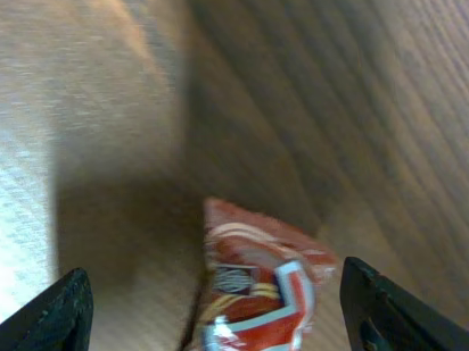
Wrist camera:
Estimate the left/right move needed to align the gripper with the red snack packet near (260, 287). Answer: Right by 0.6 inches
